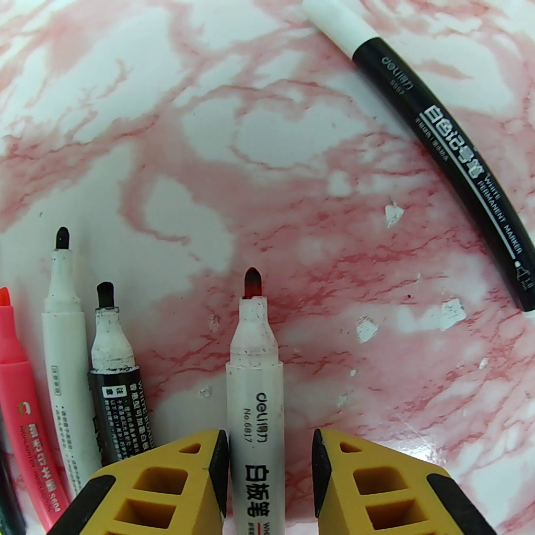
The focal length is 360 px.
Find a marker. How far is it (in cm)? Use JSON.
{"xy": [256, 430], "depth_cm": 8.7}
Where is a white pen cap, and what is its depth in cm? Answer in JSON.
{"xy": [335, 19], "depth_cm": 9.8}
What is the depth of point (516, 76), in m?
0.11
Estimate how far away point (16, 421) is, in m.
0.09
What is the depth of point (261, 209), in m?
0.10
